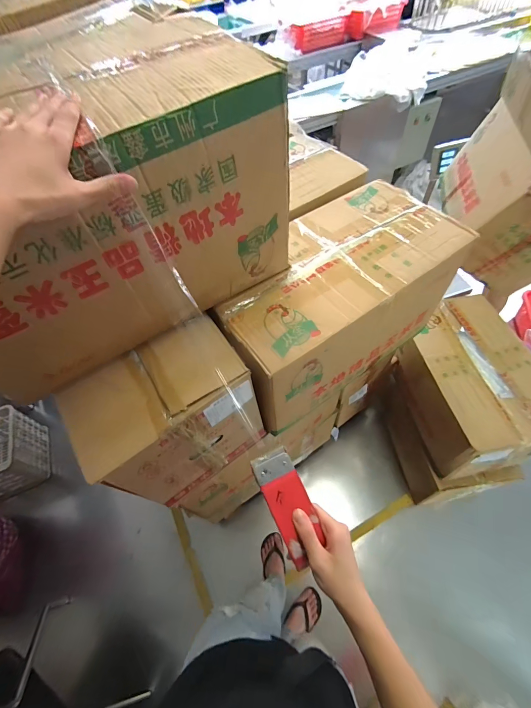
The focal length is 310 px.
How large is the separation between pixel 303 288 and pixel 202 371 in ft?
0.90

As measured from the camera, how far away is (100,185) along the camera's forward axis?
36.0 centimetres

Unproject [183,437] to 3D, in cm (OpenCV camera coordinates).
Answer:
(-14.9, 15.3, 56.0)

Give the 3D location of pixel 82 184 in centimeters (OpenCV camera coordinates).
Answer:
(-19.6, -17.9, 34.7)

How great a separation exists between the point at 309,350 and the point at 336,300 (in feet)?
0.41

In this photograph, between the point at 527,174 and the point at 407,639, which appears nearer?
the point at 527,174

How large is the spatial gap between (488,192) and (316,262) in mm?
1020

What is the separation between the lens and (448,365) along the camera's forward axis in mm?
1157

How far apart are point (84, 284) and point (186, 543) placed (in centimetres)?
143.1

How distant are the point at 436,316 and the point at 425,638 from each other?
1.41m

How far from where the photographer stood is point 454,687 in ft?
3.96

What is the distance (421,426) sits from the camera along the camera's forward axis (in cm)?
132.5

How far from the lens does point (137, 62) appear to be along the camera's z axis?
46.8 centimetres

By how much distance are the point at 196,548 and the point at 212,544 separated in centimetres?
8.1

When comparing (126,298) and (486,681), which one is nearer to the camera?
(126,298)

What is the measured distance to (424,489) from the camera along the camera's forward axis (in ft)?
4.66

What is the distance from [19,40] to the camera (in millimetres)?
729

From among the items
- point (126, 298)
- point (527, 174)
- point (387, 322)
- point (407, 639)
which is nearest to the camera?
point (126, 298)

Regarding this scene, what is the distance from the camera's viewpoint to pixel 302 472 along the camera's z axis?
1622 mm

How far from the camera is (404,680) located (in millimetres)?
338

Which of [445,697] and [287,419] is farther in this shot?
[445,697]

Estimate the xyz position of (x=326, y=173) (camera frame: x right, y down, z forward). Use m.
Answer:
(0.180, -0.530, 0.962)

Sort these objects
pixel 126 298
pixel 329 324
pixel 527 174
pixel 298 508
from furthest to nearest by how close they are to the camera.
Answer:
pixel 527 174, pixel 329 324, pixel 126 298, pixel 298 508
